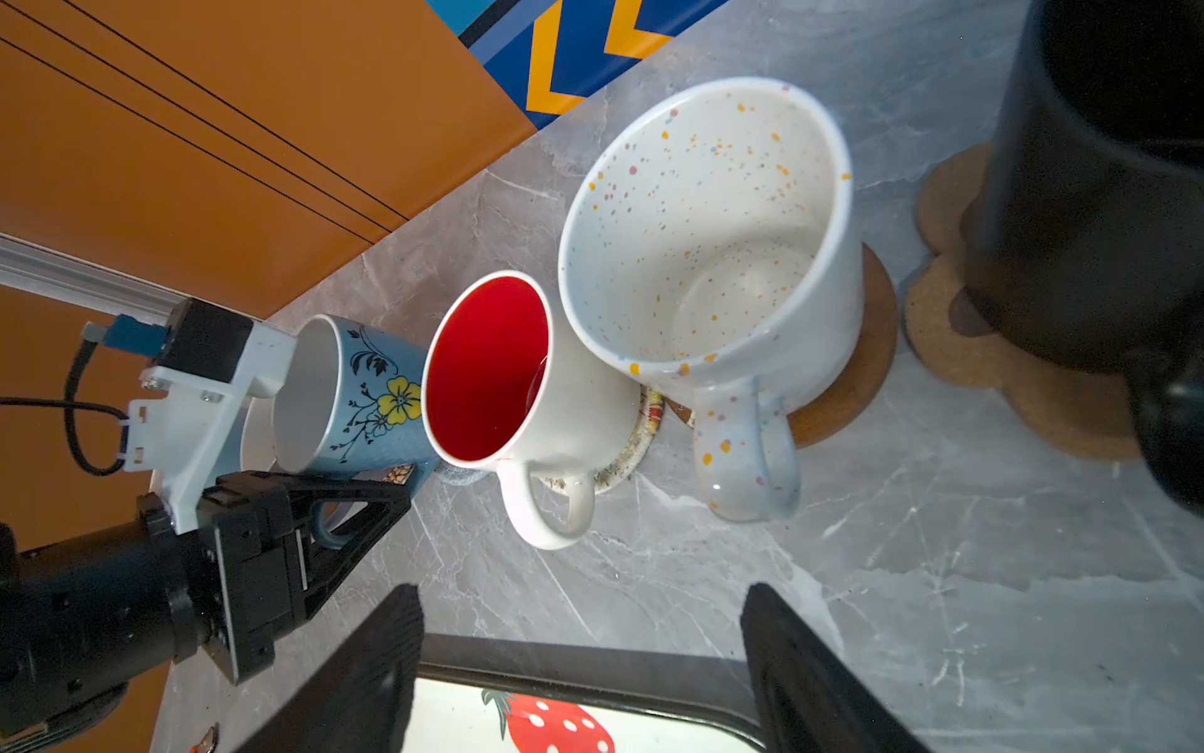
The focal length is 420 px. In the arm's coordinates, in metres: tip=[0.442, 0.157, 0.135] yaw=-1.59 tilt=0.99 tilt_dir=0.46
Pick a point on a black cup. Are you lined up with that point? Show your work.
Black cup: pixel (1085, 257)
Spot straight below the gripper: (741, 572)
Error right in the image ~ 0.110 m
Error up in the image ~ 0.070 m
Image right, in the arm's axes = (cos(yaw), sin(yaw)) = (cos(-1.59), sin(-1.59)) = (-0.019, -1.000)
Image up, in the arm's axes = (-sin(yaw), cos(yaw)) = (1.000, -0.019)
Move = error right * image right + error up * image up = 0.110 * (-0.019, -1.000) + 0.070 * (1.000, -0.019) = (0.068, -0.111) m
New position = tip + move = (0.442, 0.157) + (0.068, -0.111) = (0.510, 0.046) m
Distance to move = sqrt(0.068**2 + (-0.111)**2) = 0.130 m
Lined up (within 0.02 m)? 0.130 >= 0.02, so no
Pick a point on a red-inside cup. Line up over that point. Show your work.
Red-inside cup: pixel (491, 341)
Spot straight below the gripper: (741, 572)
Error right in the image ~ -0.102 m
Error up in the image ~ 0.108 m
Image right, in the arm's axes = (cos(yaw), sin(yaw)) = (cos(-1.59), sin(-1.59)) = (-0.019, -1.000)
Image up, in the arm's axes = (-sin(yaw), cos(yaw)) = (1.000, -0.019)
Move = error right * image right + error up * image up = -0.102 * (-0.019, -1.000) + 0.108 * (1.000, -0.019) = (0.110, 0.100) m
New position = tip + move = (0.442, 0.157) + (0.110, 0.100) = (0.552, 0.257) m
Distance to move = sqrt(0.110**2 + 0.100**2) = 0.149 m
Already lined up (within 0.02 m)? 0.149 >= 0.02, so no
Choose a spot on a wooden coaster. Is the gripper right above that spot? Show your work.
Wooden coaster: pixel (838, 406)
Spot straight below the gripper: (741, 572)
Error right in the image ~ 0.051 m
Error up in the image ~ 0.060 m
Image right, in the arm's axes = (cos(yaw), sin(yaw)) = (cos(-1.59), sin(-1.59)) = (-0.019, -1.000)
Image up, in the arm's axes = (-sin(yaw), cos(yaw)) = (1.000, -0.019)
Move = error right * image right + error up * image up = 0.051 * (-0.019, -1.000) + 0.060 * (1.000, -0.019) = (0.059, -0.052) m
New position = tip + move = (0.442, 0.157) + (0.059, -0.052) = (0.501, 0.105) m
Distance to move = sqrt(0.059**2 + (-0.052)**2) = 0.079 m
Lined up (within 0.02 m)? 0.079 >= 0.02, so no
